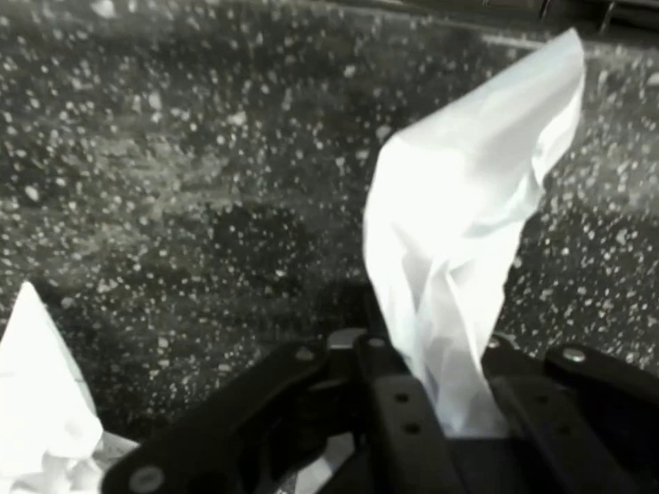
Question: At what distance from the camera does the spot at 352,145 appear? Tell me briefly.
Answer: Its depth is about 0.147 m.

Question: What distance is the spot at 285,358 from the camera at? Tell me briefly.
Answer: Looks like 0.124 m.

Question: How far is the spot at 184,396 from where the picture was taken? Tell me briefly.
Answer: About 0.193 m from the camera.

